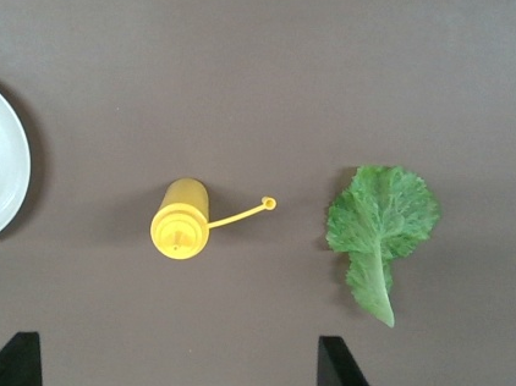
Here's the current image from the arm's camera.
Operator: To widen the gap between the yellow squeeze bottle @ 180,224 and the green lettuce leaf, which way in the picture should the yellow squeeze bottle @ 180,224 be slid, left or right? Format: JSON
Robot: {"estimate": "left"}
Operator: If horizontal pixel positions are counted from the image's right edge, is the green lettuce leaf's value larger or smaller than the gripper's? Format: JSON
Robot: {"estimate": "smaller"}
Operator: On a centred gripper, which side is a bumper pad against the yellow squeeze bottle @ 180,224 least needed, right or left? Format: JSON
Robot: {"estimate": "right"}
